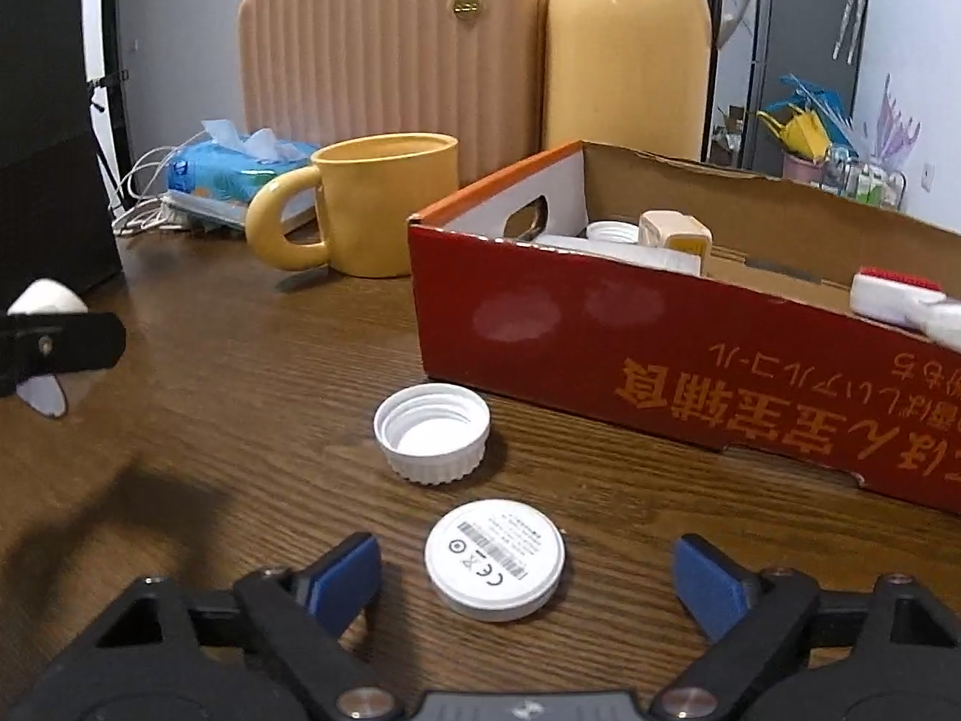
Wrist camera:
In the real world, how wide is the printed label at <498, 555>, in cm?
3.0 centimetres.

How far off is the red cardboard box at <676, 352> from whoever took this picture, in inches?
7.1 inches.

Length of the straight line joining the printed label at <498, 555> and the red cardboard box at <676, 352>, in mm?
89 millimetres.

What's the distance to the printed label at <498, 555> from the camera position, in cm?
15.2 centimetres.

